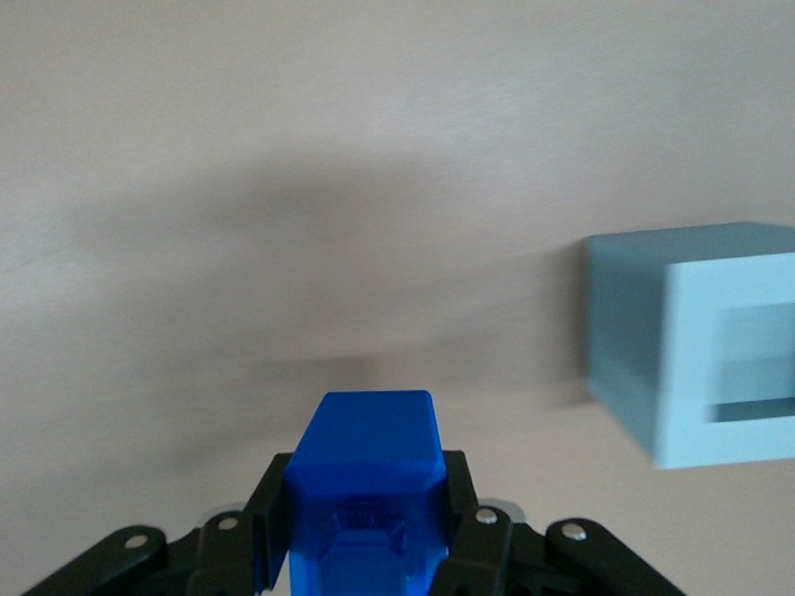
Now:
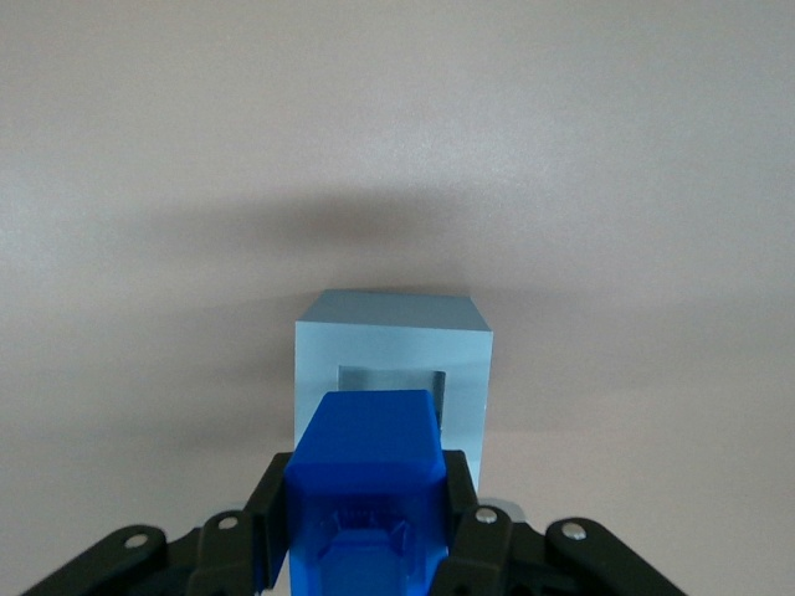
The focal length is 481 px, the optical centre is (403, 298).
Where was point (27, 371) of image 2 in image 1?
[248, 376]
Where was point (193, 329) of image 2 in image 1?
[433, 303]
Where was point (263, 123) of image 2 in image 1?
[506, 49]
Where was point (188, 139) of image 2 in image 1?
[418, 80]
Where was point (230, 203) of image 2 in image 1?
[471, 150]
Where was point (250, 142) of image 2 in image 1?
[491, 74]
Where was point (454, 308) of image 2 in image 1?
[768, 234]
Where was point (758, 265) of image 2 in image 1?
out of view
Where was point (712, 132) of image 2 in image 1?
out of view
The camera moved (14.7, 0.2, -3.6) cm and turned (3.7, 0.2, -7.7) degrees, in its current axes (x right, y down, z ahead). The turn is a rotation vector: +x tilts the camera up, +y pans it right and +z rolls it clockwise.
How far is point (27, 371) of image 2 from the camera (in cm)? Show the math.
In image 1: (248, 376)
Lens distortion: small
Corrected for the turn = (248, 376) rotated by (-3.7, -0.2, 7.7) degrees = (233, 386)
Disparity in x = 233 - 27 = 206 px
Pixels from centre = 233 - 403 = -170 px
Depth = (focal length * move right - pixels from centre * move ahead) / disparity = (481 * 14.7 - (-170) * (-3.6)) / 206 = (7070.7 - 612) / 206 = 6458.7 / 206 = 31.4 cm
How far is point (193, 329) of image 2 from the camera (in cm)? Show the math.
In image 1: (433, 303)
Lens distortion: small
Corrected for the turn = (433, 303) rotated by (-3.7, -0.2, 7.7) degrees = (428, 338)
Disparity in x = 428 - 193 = 235 px
Pixels from centre = 428 - 403 = 25 px
Depth = (focal length * move right - pixels from centre * move ahead) / disparity = (481 * 14.7 - 25 * (-3.6)) / 235 = (7070.7 - (-90)) / 235 = 7160.7 / 235 = 30.5 cm
